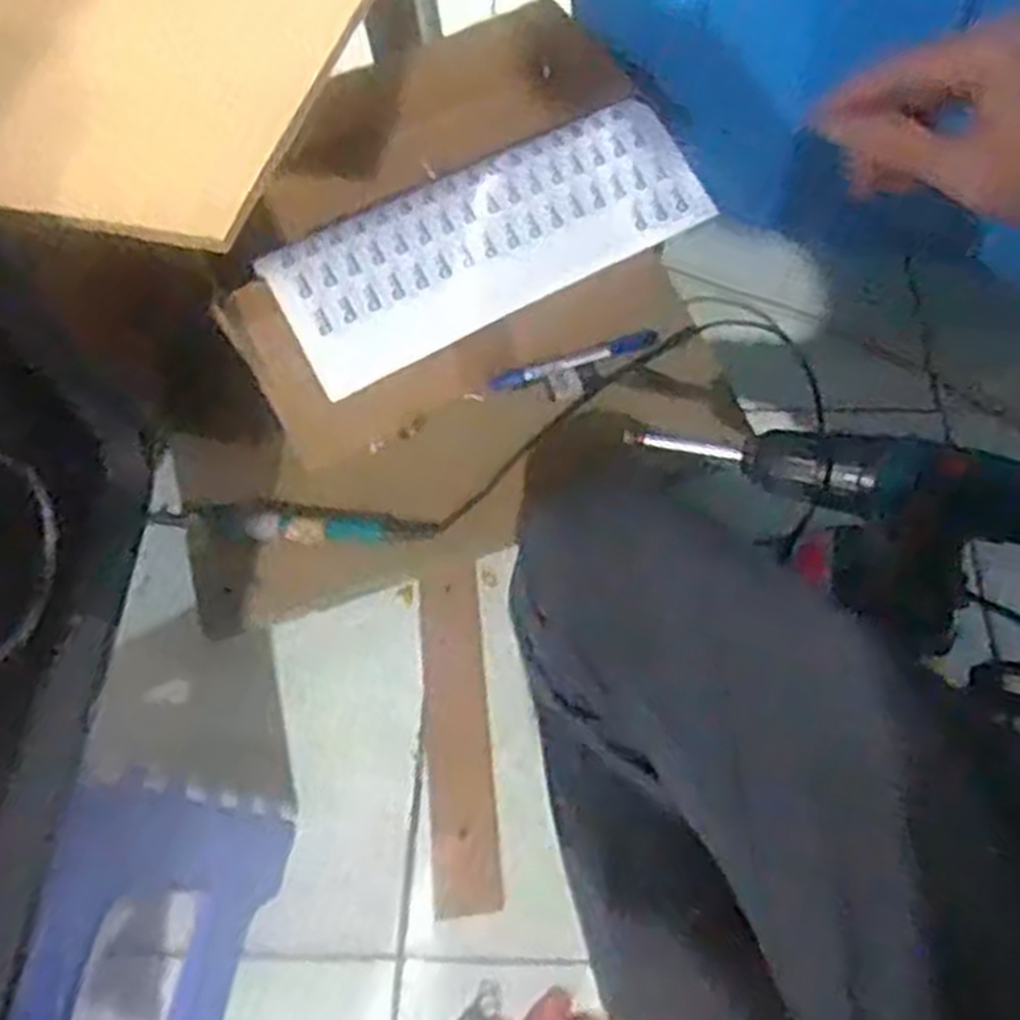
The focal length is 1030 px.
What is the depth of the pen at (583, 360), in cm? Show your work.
Opposite edges: (489, 388), (659, 337)
Physical size across the line of sight ≈ 13.5 cm
Size in the image = √((659 − 489)² + (388 − 337)²) = 177 px
Distance from the camera = focal length × physical size ÷ size in the image = 1030 × 13.5 ÷ 177 = 78.6 cm
